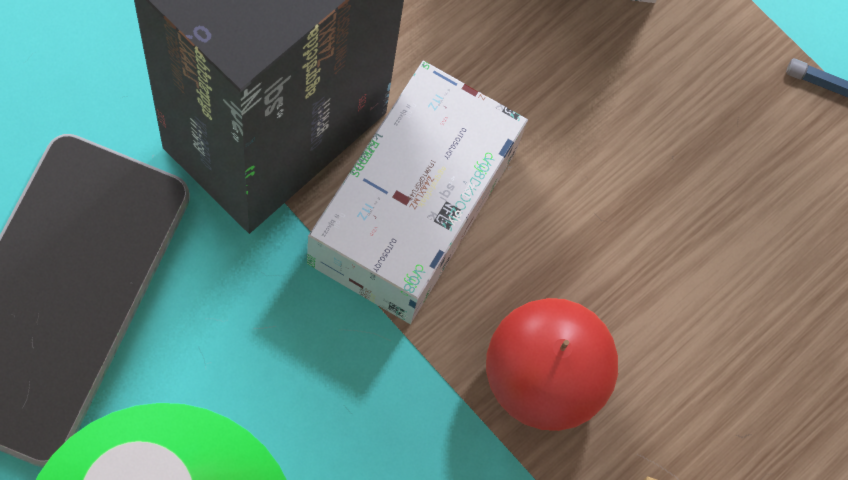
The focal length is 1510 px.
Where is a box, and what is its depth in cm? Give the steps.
Position in the image: (415, 191)
Edges: (352, 290), (475, 90)
Size in pixels = √((475 − 352)² + (290 − 90)²) = 235 px
Physical size ≈ 11.6 cm
Distance from the camera = focal length × physical size ÷ size in pixels = 1510 × 11.6 ÷ 235 = 74.5 cm
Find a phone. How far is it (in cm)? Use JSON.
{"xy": [74, 283], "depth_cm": 73.0}
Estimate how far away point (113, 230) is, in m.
0.741
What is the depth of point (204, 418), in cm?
47.9
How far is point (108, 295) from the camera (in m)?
0.730
